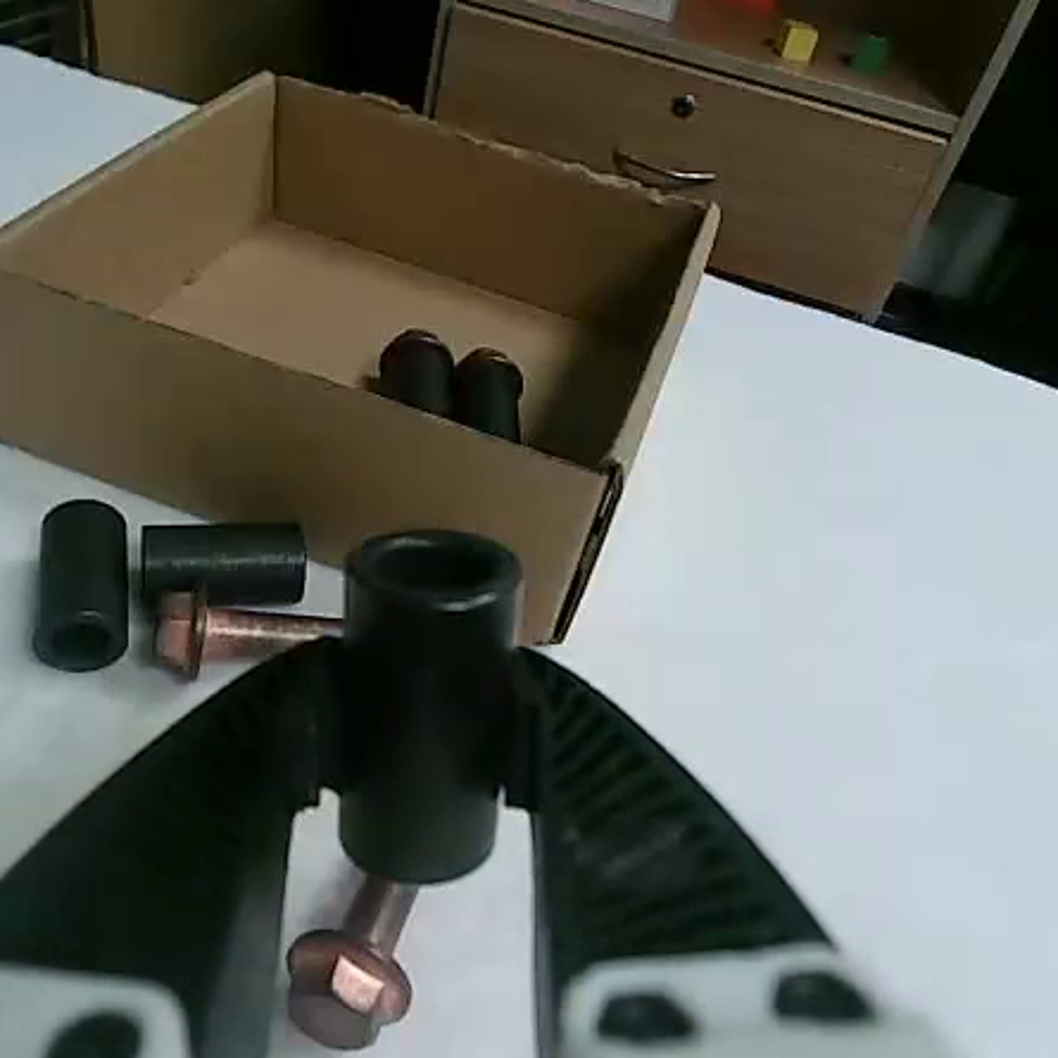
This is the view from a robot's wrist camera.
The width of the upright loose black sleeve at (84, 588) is 0.018 meters.
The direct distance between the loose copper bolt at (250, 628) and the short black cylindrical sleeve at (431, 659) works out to 0.115 meters.
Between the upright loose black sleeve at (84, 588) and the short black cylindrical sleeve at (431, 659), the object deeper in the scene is the upright loose black sleeve.
